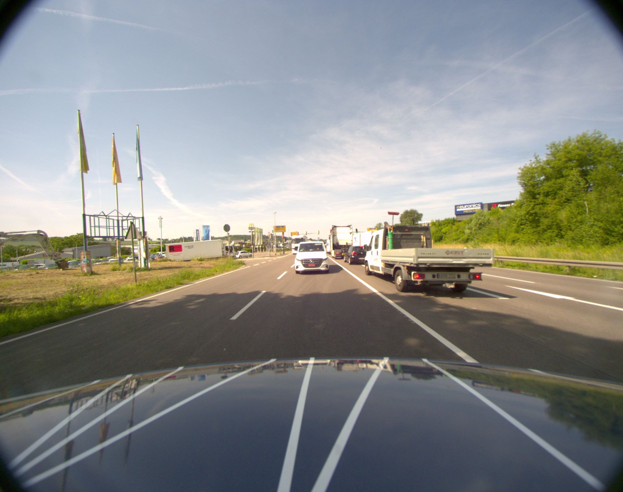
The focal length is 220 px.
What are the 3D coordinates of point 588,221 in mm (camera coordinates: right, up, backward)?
(25539, 2464, -20270)

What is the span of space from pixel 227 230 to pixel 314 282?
63.4ft

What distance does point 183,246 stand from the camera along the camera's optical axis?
3201 cm

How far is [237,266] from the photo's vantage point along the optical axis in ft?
59.5

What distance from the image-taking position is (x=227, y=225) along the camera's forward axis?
2604 centimetres

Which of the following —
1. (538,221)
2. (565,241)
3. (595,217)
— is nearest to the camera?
(595,217)

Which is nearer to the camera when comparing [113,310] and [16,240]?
[113,310]

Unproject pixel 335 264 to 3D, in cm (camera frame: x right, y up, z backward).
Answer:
(202, -136, -1904)

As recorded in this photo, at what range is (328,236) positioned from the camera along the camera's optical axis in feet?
93.5

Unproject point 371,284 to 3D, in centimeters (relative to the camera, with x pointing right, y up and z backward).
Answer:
(244, -149, -906)

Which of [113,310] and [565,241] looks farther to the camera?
[565,241]

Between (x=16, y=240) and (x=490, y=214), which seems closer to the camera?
(x=16, y=240)

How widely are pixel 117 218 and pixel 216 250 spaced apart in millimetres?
16020

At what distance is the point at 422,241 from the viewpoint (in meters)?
8.56

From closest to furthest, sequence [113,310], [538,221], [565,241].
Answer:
[113,310] < [565,241] < [538,221]

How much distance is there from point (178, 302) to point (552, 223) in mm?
35075

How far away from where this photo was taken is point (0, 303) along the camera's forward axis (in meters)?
7.35

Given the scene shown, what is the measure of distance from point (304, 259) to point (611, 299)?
10824 mm

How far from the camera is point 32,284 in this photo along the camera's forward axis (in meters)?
10.3

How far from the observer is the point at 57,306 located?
7.43 metres

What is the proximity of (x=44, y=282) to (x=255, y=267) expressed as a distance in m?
11.5

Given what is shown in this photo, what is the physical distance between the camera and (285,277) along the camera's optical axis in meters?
12.0

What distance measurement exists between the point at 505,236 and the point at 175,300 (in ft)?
128
